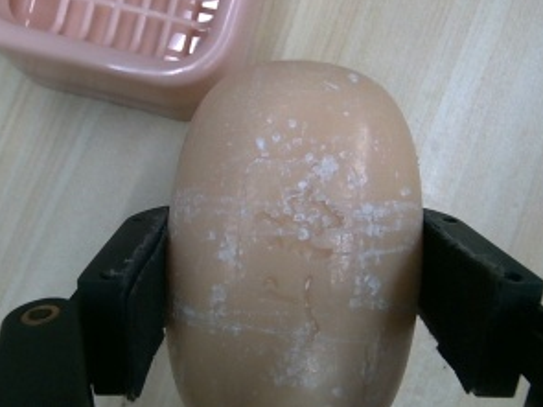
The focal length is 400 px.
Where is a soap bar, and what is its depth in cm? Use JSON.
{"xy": [295, 244], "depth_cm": 7.3}
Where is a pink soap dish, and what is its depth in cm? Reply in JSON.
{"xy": [89, 48], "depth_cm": 11.2}
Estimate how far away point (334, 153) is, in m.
0.075
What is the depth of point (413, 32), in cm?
14.5
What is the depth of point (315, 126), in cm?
7.6
